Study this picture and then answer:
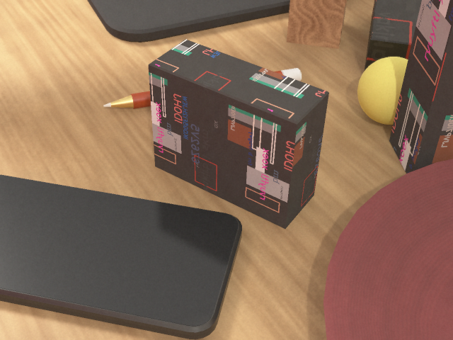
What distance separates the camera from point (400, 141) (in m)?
0.36

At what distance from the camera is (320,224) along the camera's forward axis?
328 millimetres

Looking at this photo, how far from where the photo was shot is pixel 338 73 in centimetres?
43.5

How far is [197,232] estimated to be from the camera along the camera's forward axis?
31.1cm

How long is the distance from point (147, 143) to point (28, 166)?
6.7 centimetres

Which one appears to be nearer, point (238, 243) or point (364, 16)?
point (238, 243)

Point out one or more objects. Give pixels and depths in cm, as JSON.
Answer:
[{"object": "box", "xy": [237, 129], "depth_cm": 30.5}]

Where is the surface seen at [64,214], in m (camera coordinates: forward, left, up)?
(0.318, 0.079, -0.022)

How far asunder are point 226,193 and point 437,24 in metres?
0.13

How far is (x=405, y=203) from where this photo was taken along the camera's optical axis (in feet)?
1.02

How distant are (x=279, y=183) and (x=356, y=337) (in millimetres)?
84

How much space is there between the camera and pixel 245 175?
0.32 meters

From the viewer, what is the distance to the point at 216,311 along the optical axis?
27.7 centimetres

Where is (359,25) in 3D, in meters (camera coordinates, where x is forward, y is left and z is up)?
(0.485, -0.099, 0.107)

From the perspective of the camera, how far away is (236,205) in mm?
335

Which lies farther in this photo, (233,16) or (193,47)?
(233,16)

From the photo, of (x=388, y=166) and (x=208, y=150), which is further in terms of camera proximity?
(x=388, y=166)

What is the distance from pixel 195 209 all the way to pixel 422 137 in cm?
12.2
